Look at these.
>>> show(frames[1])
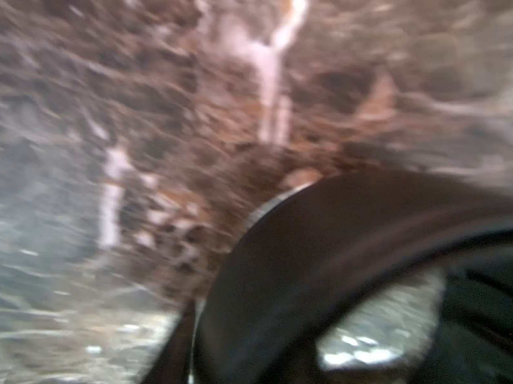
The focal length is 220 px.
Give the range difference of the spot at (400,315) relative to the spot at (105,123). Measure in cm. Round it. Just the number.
4

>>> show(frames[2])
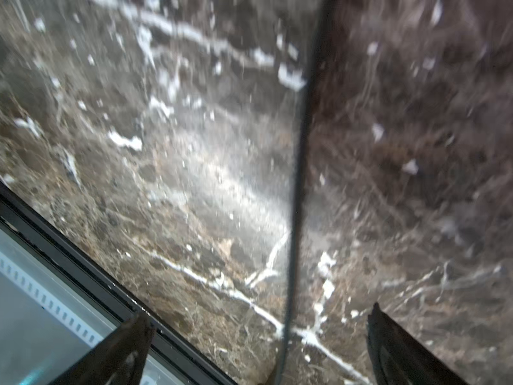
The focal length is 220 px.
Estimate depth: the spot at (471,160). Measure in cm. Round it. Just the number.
12

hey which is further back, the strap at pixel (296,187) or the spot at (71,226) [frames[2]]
spot at (71,226)

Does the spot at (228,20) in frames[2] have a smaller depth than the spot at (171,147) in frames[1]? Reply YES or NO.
NO

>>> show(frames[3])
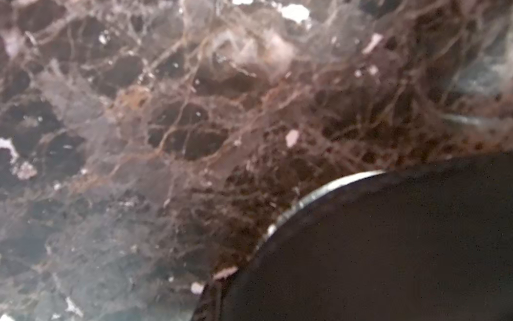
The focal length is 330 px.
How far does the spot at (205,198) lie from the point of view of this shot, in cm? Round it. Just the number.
8

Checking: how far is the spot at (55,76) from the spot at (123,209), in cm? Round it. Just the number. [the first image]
4

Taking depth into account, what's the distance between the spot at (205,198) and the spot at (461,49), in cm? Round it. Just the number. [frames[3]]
7

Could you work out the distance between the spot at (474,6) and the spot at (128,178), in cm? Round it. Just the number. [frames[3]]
9

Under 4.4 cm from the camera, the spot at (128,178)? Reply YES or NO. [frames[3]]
NO

